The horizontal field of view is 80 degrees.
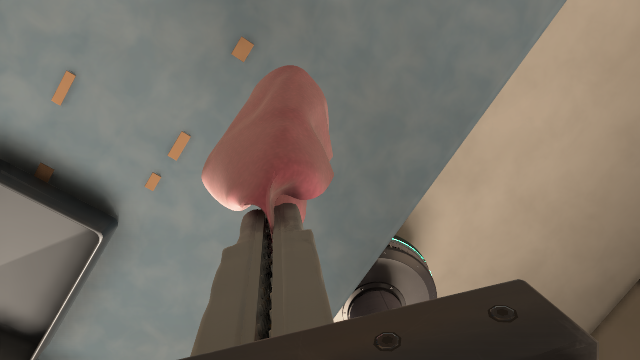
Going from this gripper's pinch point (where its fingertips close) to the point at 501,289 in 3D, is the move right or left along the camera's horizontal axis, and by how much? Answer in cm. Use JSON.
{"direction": "right", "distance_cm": 5.6}

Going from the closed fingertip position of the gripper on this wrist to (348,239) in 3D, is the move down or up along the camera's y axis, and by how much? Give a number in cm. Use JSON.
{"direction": "down", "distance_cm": 6.0}

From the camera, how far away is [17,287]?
49.8 centimetres

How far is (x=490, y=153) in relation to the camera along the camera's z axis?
4.461 feet

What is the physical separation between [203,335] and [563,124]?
61.84 inches

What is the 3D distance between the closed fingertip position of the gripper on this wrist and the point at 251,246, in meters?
0.04

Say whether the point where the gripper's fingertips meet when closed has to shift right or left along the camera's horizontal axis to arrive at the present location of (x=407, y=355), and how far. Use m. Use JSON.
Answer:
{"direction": "right", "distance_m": 0.036}

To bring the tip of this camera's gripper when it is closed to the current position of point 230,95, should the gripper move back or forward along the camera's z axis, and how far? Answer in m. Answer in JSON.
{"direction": "forward", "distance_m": 0.284}

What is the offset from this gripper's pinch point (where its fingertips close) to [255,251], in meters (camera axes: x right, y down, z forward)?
(-0.001, 0.002, -0.047)

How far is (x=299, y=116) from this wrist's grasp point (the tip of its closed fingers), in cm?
6.4

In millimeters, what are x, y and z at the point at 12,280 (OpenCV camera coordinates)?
(-400, 131, 495)

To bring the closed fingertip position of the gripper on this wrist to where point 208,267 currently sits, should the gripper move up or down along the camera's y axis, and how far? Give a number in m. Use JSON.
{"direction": "down", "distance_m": 0.096}

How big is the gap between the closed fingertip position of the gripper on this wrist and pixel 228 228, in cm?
34.6

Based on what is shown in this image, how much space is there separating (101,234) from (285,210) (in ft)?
1.22

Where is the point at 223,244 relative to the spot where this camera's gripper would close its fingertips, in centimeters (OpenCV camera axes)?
(-10.9, 6.4, 33.4)

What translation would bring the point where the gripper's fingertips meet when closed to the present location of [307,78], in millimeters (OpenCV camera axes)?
(13, -95, 83)

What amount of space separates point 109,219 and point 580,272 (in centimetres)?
171.6

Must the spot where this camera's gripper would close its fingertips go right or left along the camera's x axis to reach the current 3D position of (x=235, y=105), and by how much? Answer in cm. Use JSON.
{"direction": "left", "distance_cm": 8.3}

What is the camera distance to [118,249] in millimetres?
503

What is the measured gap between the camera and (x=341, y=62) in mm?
471
